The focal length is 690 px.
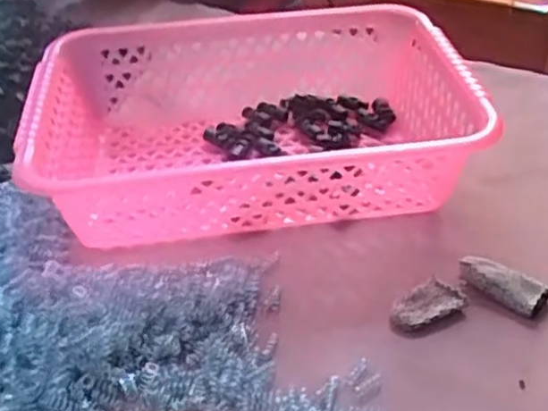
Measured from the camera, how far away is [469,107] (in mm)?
468

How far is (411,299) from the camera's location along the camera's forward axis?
0.42 meters

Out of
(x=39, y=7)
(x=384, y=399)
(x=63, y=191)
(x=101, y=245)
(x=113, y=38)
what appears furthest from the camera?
(x=39, y=7)

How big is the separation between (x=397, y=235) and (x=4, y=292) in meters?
0.26

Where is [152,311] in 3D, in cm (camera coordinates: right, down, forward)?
(-7.1, 6.2, 40.0)

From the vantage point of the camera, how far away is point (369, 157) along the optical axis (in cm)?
42.0

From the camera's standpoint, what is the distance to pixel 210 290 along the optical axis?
414 mm

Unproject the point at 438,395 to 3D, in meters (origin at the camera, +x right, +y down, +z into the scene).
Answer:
(0.087, 0.101, 0.365)

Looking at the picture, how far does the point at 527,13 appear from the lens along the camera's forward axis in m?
1.42

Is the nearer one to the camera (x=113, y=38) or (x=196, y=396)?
(x=196, y=396)

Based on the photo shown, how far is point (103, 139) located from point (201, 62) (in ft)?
0.35

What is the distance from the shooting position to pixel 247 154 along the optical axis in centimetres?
55.8

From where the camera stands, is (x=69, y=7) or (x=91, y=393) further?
(x=69, y=7)

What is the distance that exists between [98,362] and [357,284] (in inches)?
6.59

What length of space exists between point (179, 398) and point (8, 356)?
9.7 centimetres

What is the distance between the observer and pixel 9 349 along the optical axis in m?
0.38

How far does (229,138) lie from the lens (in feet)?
1.84

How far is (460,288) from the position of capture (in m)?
0.42

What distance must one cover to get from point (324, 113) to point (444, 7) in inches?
39.49

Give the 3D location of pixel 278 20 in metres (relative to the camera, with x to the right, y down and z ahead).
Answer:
(0.004, -0.153, 0.576)

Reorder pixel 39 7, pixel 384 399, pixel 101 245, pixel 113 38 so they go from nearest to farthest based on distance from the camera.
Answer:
pixel 384 399 < pixel 101 245 < pixel 113 38 < pixel 39 7

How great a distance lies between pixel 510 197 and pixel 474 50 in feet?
3.93

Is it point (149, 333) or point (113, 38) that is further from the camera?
point (113, 38)
